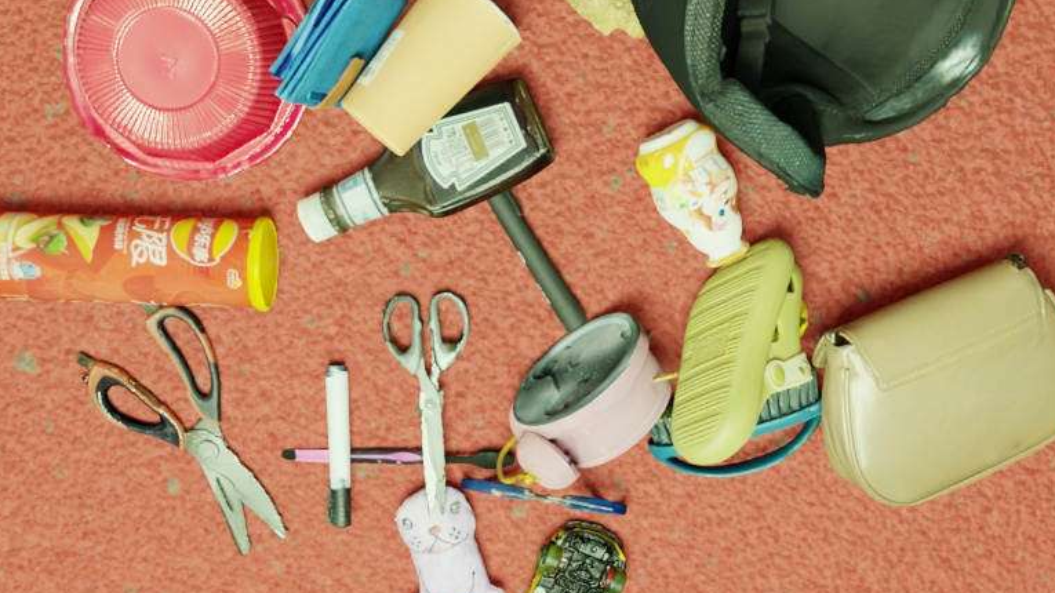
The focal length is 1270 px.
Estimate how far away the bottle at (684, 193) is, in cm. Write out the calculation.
Edge pixels: (665, 128), (731, 260)
Actual size across the view ~ 11.0 cm
Size in the image = sqrt((731 - 665)**2 + (260 - 128)**2) = 148 px
Depth = focal length * actual size / size in the image = 1270 * 11.0 / 148 = 94.4 cm
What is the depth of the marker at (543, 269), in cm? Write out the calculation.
Edge pixels: (497, 194), (578, 327)
Actual size across the view ~ 12.1 cm
Size in the image = sqrt((578 - 497)**2 + (327 - 194)**2) = 156 px
Depth = focal length * actual size / size in the image = 1270 * 12.1 / 156 = 98.5 cm
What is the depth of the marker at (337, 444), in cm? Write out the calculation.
Edge pixels: (337, 362), (339, 527)
Actual size across the view ~ 13.1 cm
Size in the image = sqrt((339 - 337)**2 + (527 - 362)**2) = 165 px
Depth = focal length * actual size / size in the image = 1270 * 13.1 / 165 = 100.8 cm
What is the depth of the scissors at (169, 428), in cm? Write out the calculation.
Edge pixels: (148, 315), (246, 553)
Actual size across the view ~ 20.6 cm
Size in the image = sqrt((246 - 148)**2 + (553 - 315)**2) = 257 px
Depth = focal length * actual size / size in the image = 1270 * 20.6 / 257 = 101.8 cm
